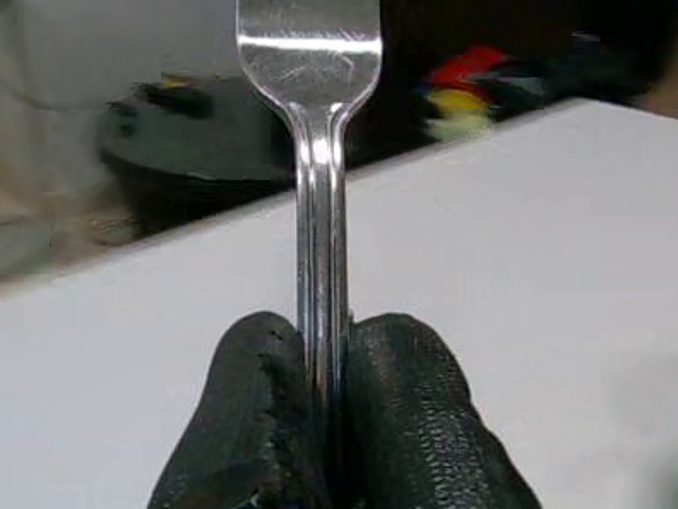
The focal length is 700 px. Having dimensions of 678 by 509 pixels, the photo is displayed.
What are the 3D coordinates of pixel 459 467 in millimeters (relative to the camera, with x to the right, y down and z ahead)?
(11, 19, 63)

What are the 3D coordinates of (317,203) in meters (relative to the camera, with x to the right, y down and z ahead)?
(-0.003, -0.008, 0.105)

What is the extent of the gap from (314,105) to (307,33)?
14 mm

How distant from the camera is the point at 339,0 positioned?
121mm

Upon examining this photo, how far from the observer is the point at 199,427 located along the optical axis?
0.068m

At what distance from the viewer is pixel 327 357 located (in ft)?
0.295

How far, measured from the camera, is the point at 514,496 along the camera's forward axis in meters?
0.061

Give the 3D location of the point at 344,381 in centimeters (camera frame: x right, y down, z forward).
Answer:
(0.1, 1.6, 8.8)

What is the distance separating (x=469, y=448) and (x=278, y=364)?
24 millimetres

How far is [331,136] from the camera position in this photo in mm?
111

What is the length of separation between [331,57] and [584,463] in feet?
0.693

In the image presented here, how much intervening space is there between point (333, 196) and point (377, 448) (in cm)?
4.6

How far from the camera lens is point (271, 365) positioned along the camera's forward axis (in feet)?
0.254

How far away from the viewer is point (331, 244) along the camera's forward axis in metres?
0.101

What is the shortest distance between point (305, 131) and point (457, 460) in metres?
0.063

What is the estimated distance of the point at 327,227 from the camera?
0.336ft

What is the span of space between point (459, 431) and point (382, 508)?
0.034 feet

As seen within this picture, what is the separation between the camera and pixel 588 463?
269 mm
